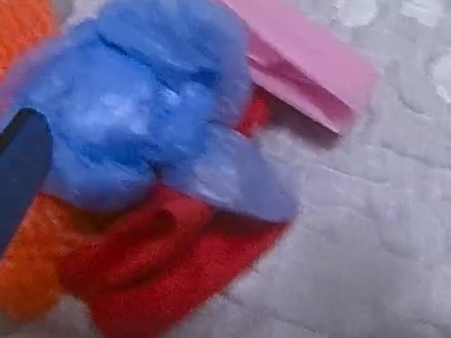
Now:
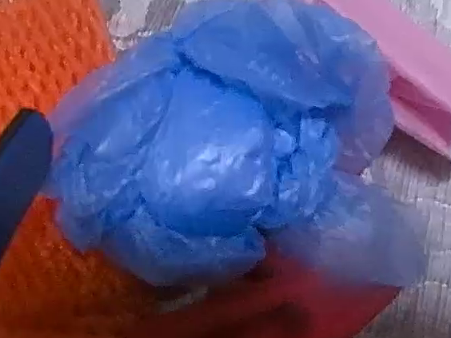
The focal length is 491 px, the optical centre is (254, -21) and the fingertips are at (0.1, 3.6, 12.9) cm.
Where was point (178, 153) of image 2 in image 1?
[89, 100]
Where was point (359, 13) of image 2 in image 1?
[246, 6]
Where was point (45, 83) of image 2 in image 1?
[7, 66]
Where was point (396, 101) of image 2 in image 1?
[278, 78]
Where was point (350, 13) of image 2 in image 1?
[236, 6]
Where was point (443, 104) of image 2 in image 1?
[319, 82]
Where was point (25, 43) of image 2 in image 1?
out of view
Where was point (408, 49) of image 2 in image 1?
[293, 38]
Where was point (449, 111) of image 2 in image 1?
[326, 89]
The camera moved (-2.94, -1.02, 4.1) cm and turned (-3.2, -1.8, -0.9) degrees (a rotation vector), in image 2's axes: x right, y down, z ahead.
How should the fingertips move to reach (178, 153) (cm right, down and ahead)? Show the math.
Same point in image 1: (89, 100)
Lens distortion: significant, but it mostly cancels in the depth
Without the rotation = (89, 100) rotated by (3.2, 1.8, 0.9) degrees = (106, 68)
Parallax in y = 68 - 153 = -85 px
Pixels from centre = 68 - (-21) = 89 px
Depth = (focal length * move down - pixels from centre * move ahead) / parallax = (491 * (-1.02) - 89 * 4.1) / (-85) = (-500.82 - 364.9) / (-85) = -865.72 / (-85) = 10.2 cm
Right of the camera: about -1.7 cm
Down from the camera: about 3.8 cm
Offset = (right, down, depth) - fingertips = (-1.7, 3.8, 10.2) - (0.1, 3.6, 12.9) = (-1.8, 0.2, -2.7) cm
Between the fingers? maybe
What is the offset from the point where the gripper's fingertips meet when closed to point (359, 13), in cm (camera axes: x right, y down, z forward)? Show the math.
Same point in image 1: (246, 6)
Lens distortion: small
Without the rotation = (246, 6) rotated by (3.2, 1.8, 0.9) degrees = (261, -21)
Parallax in x = 261 - 359 = -98 px
Pixels from centre = 261 - 254 = 7 px
Depth = (focal length * move right - pixels from centre * move ahead) / parallax = (491 * (-2.94) - 7 * 4.1) / (-98) = (-1443.54 - 28.7) / (-98) = -1472.24 / (-98) = 15.0 cm
Right of the camera = (x - centre x) * depth / focal length = (359 - 254) * 15.0 / 491 = 3.2 cm
Down from the camera = (y - centre y) * depth / focal length = (13 - (-21)) * 15.0 / 491 = 1.0 cm
Offset = (right, down, depth) - fingertips = (3.2, 1.0, 15.0) - (0.1, 3.6, 12.9) = (3.1, -2.6, 2.1) cm
Between the fingers? no
